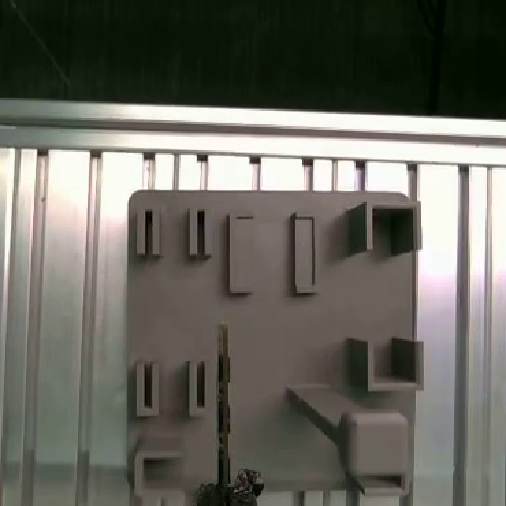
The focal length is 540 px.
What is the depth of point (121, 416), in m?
0.393
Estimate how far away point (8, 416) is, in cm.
39.2
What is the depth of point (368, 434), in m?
0.252
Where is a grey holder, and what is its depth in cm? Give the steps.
Location: (305, 272)
Endpoints: (274, 488), (276, 191)
Size in the image = sqrt((276 - 274)**2 + (488 - 191)**2) = 297 px
Physical size ~ 21.5 cm
Distance from the camera = focal length * physical size / size in the image = 540 * 21.5 / 297 = 39.1 cm
